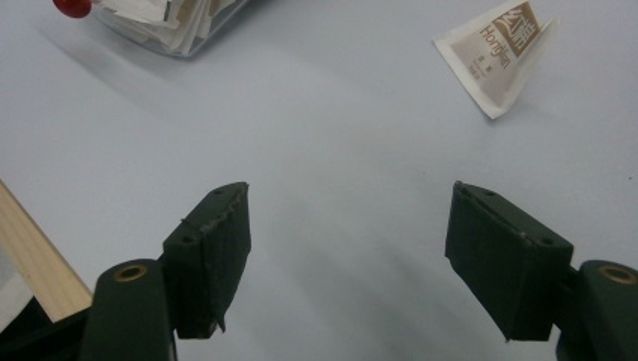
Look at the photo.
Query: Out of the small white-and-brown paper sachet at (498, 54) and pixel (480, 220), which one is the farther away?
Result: small white-and-brown paper sachet at (498, 54)
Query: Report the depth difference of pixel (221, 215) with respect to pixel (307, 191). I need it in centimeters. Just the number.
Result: -6.8
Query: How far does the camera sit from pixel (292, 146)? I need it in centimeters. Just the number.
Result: 15.7
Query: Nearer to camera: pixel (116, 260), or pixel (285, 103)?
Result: pixel (116, 260)
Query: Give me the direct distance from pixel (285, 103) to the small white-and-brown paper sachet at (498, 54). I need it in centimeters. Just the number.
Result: 11.2
